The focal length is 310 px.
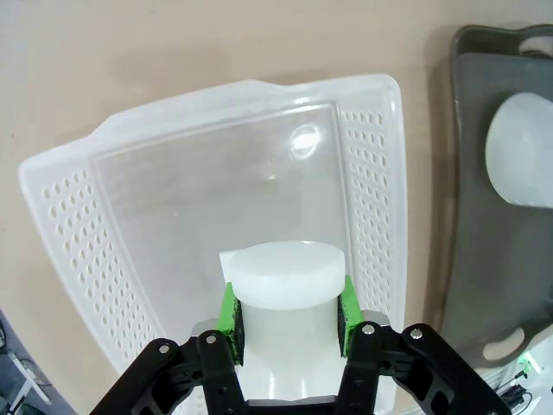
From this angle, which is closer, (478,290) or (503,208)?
(503,208)

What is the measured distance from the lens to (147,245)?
9.27 inches

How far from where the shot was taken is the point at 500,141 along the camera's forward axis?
8.19 inches

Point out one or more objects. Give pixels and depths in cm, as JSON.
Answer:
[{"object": "tray", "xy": [484, 285], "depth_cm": 28.9}, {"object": "held flask", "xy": [285, 297], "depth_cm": 11.4}]

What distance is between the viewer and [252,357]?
0.127m

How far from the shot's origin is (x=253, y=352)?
0.126 meters

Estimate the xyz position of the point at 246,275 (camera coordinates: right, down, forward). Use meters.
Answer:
(-0.011, 0.025, 0.119)

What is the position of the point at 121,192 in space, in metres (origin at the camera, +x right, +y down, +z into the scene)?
(-0.117, -0.014, 0.218)

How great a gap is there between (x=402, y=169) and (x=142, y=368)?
5.85 inches

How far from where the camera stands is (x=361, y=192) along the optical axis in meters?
0.209

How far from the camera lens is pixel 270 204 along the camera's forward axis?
0.233 meters

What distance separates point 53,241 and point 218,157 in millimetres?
125

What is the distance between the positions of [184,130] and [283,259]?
0.129 metres

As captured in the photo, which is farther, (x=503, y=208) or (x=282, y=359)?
(x=503, y=208)

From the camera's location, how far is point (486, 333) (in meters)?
0.324

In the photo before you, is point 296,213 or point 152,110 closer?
point 152,110

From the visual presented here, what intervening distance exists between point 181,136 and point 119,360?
17.0cm

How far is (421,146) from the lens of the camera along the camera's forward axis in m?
0.229
